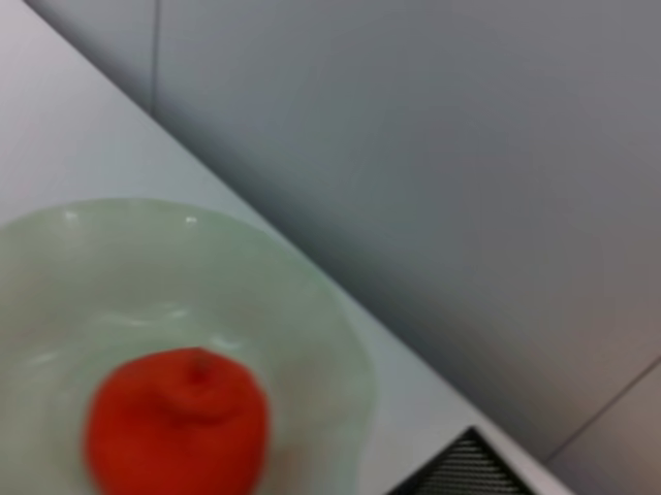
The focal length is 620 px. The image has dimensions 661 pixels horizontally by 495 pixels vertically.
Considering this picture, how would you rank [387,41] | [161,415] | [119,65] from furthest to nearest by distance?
1. [119,65]
2. [387,41]
3. [161,415]

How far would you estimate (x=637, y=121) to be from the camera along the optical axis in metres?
0.273

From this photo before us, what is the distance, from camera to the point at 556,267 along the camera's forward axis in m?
0.338

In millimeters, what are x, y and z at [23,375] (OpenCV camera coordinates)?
(-160, 65, 321)

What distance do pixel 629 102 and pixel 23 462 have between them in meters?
0.319

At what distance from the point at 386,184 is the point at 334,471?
0.567 feet

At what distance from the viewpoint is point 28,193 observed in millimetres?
413

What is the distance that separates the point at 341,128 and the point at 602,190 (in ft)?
0.526

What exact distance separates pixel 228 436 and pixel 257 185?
23.0 cm

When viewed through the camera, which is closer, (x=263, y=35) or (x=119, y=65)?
(x=263, y=35)

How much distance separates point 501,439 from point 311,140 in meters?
0.226

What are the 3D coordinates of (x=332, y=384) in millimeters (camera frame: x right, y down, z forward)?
(-3, 73, 337)

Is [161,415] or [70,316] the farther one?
[70,316]

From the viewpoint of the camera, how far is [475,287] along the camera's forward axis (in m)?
0.383

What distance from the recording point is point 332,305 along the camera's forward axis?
1.194ft

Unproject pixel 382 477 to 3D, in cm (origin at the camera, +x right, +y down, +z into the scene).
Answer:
(2.5, 12.5, 34.2)

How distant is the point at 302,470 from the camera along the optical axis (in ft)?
1.031

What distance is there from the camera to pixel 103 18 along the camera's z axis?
50.6 centimetres

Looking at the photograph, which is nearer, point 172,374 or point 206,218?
point 172,374

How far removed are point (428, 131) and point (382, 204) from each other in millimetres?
66

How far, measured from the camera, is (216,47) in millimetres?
432

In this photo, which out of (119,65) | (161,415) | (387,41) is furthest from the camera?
(119,65)

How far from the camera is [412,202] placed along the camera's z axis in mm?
381
